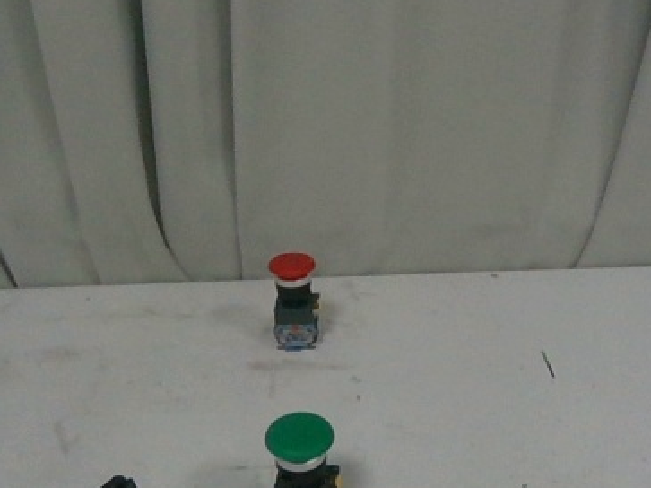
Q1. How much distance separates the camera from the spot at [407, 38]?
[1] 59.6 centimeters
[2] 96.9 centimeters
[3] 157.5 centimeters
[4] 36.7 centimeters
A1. 1

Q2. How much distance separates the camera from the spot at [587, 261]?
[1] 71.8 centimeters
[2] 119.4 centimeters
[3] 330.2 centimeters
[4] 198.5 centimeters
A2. 1

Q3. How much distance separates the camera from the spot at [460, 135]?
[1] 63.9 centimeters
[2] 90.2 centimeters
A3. 1

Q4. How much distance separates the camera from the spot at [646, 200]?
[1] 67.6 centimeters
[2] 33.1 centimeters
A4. 1

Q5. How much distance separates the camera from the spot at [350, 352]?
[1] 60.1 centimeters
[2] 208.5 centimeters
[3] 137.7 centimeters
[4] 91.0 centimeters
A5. 1

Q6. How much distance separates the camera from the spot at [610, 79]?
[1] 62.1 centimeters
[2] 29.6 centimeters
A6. 1

